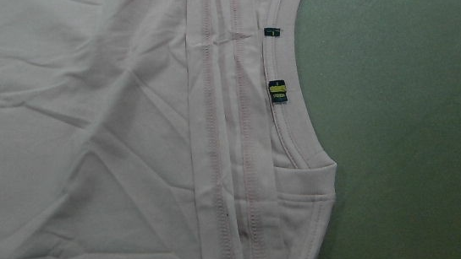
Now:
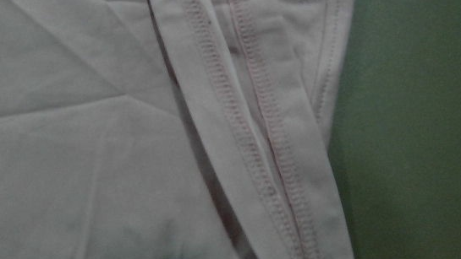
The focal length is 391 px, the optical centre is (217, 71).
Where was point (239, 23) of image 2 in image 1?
[251, 216]
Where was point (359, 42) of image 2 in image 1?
[331, 245]
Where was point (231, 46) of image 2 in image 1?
[243, 231]
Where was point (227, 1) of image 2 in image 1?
[246, 199]
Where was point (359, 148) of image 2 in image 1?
out of view
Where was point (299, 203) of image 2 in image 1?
out of view
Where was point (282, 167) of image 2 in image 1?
out of view
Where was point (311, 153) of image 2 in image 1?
out of view
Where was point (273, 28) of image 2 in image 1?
[273, 224]
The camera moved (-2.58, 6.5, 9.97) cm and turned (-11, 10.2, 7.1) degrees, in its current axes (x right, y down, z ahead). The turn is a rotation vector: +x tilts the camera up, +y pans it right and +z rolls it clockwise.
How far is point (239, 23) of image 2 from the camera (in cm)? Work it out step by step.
Match in image 1: (251, 216)
Lens distortion: small
Corrected for the turn = (251, 216) rotated by (11, -10.2, -7.1) degrees = (193, 134)
Disparity in y = 134 - 23 = 111 px
Pixels from centre = 134 - 71 = 63 px
Depth = (focal length * move down - pixels from centre * move ahead) / disparity = (391 * 6.5 - 63 * 9.97) / 111 = (2541.5 - 628.11) / 111 = 1913.39 / 111 = 17.2 cm
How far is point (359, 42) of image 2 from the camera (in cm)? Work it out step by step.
Match in image 1: (331, 245)
Lens distortion: small
Corrected for the turn = (331, 245) rotated by (11, -10.2, -7.1) degrees = (268, 147)
Disparity in y = 147 - 42 = 105 px
Pixels from centre = 147 - 71 = 76 px
Depth = (focal length * move down - pixels from centre * move ahead) / disparity = (391 * 6.5 - 76 * 9.97) / 105 = (2541.5 - 757.72) / 105 = 1783.78 / 105 = 17.0 cm
